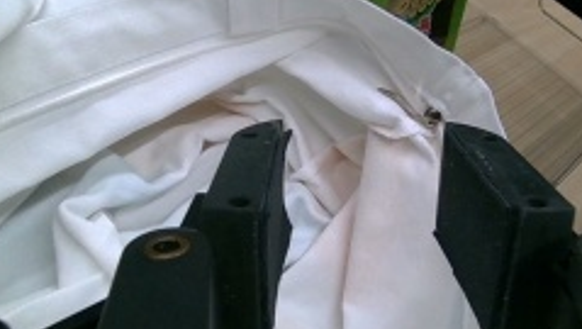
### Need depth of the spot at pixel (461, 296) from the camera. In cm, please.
21.7 cm

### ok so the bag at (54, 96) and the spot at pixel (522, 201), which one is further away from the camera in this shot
the bag at (54, 96)

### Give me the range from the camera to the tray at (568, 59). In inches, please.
19.0 in

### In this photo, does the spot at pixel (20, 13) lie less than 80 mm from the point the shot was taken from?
no

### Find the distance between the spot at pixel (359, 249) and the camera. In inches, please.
9.9 in

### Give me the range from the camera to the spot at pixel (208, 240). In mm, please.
79 mm

